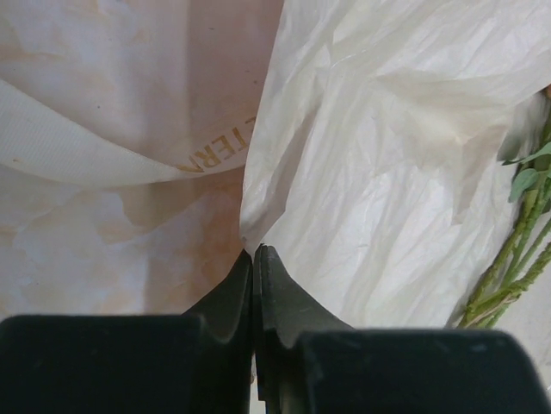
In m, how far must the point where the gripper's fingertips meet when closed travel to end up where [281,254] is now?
0.04

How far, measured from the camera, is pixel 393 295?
0.792 ft

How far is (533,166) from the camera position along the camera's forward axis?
1.030 ft

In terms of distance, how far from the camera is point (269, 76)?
0.14 metres

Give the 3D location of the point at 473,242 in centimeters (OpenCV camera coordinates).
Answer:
(14.1, 2.5, 27.0)

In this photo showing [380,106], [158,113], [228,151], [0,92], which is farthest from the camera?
[380,106]

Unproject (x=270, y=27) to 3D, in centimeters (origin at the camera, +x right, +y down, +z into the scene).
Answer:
(-0.2, -8.0, 16.5)

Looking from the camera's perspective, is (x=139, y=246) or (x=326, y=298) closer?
(x=139, y=246)

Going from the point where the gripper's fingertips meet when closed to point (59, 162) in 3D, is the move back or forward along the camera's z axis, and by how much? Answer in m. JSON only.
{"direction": "back", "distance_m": 0.020}

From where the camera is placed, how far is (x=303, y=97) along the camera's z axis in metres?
0.16

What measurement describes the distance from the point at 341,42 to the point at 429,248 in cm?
14.8

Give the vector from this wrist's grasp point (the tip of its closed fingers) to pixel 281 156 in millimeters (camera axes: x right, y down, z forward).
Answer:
(9, -41, 13)

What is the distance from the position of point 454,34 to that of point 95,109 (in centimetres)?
15.1

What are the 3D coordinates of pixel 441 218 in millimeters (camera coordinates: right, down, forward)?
(104, 7, 237)

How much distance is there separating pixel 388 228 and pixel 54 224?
172 mm

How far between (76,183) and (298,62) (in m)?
0.10

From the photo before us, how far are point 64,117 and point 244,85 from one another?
0.07 metres

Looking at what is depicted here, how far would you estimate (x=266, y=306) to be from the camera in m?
0.09

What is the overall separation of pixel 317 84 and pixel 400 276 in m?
0.14

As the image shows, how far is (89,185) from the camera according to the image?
0.14m

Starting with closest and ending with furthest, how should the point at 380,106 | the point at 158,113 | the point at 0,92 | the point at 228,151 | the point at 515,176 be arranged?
the point at 0,92
the point at 158,113
the point at 228,151
the point at 380,106
the point at 515,176

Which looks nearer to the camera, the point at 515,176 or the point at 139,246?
the point at 139,246

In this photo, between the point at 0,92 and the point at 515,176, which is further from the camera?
the point at 515,176

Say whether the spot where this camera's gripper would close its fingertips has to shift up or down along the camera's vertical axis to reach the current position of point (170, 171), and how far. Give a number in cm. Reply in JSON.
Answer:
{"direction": "up", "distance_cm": 3.4}

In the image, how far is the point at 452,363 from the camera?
3.2 centimetres

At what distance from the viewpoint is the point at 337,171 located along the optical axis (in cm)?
19.2

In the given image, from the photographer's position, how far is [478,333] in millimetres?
34
